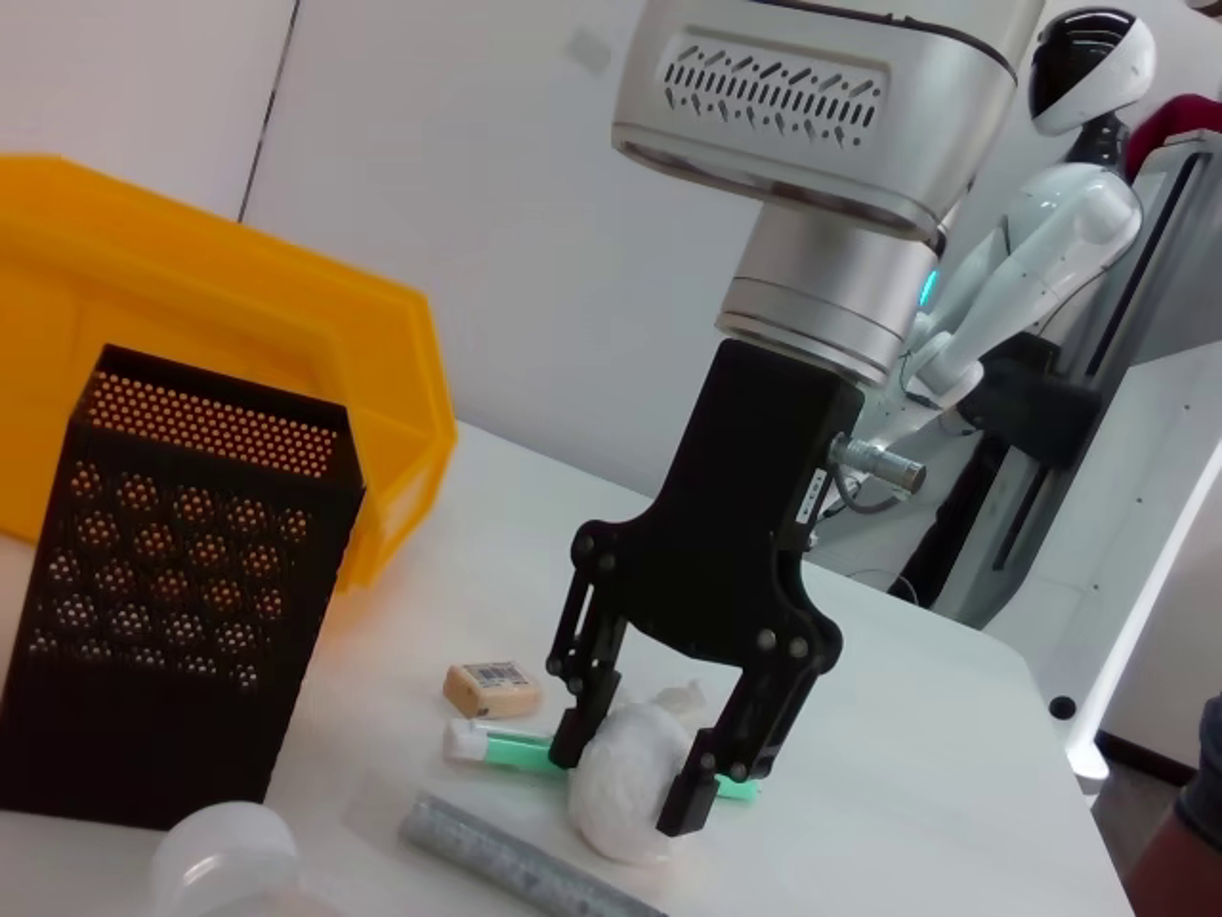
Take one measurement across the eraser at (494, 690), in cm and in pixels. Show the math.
Real size ~ 3.6 cm
Edges: (443, 690), (541, 690)
Size in the image = 541 - 443 = 98 px
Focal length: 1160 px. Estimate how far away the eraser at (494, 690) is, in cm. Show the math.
Depth = focal length * real size / size in the image = 1160 * 3.6 / 98 = 42.6 cm
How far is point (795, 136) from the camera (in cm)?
29.1
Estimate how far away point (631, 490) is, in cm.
82.5
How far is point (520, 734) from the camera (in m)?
0.402
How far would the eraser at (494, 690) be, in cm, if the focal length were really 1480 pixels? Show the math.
Depth = focal length * real size / size in the image = 1480 * 3.6 / 98 = 54.4 cm
